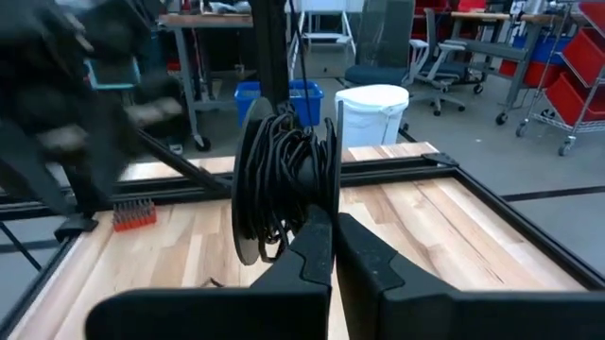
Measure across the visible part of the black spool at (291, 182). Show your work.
Real size ≈ 4.1 cm
Opposite edges: (234, 180), (339, 185)
Apparent size = sqrt((339 - 234)^2 + (185 - 180)^2) = 105 px
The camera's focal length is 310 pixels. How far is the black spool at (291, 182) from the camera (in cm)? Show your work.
Depth = focal length * real size / apparent size = 310 * 4.1 / 105 = 12.1 cm
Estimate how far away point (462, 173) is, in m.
0.65
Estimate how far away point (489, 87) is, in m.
4.07
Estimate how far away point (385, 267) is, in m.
0.07
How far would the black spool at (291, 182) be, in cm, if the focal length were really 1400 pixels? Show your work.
Depth = focal length * real size / apparent size = 1400 * 4.1 / 105 = 54.7 cm
